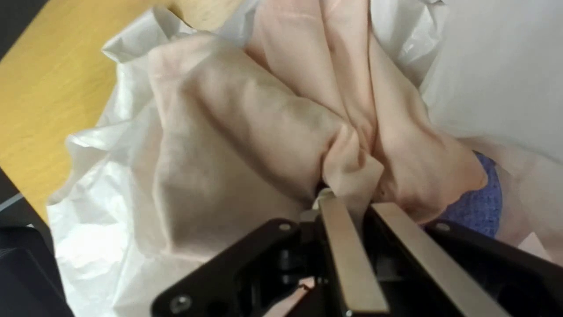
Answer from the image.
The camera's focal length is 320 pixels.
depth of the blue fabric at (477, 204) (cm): 15.6
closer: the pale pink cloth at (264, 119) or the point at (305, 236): point at (305, 236)
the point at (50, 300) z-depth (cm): 66.2
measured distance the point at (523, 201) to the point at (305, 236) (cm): 12.1
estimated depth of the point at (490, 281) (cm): 10.6
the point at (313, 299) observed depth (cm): 8.7
